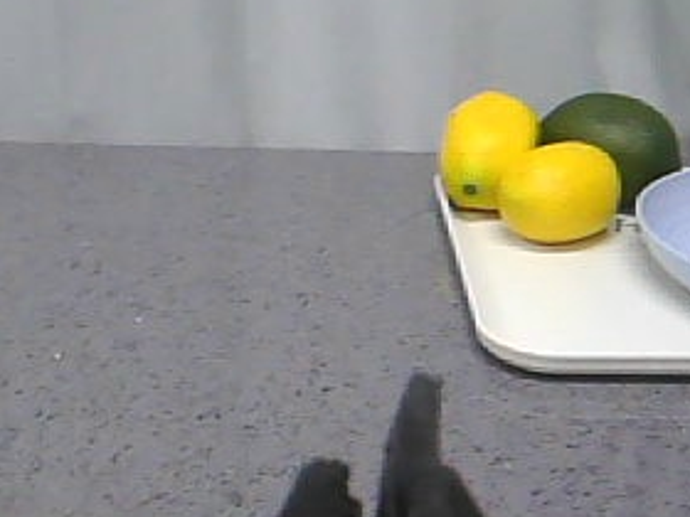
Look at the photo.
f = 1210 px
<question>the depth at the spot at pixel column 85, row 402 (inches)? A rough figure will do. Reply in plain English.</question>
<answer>Seen from the camera, the spot at pixel column 85, row 402 lies at a depth of 20 in.</answer>
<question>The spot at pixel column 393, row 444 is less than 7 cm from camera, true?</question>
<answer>No.</answer>
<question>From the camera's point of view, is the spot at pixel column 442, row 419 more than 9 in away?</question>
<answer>Yes.</answer>
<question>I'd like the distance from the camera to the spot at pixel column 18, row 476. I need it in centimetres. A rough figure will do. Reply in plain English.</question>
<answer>The distance from the camera to the spot at pixel column 18, row 476 is 46 cm.</answer>
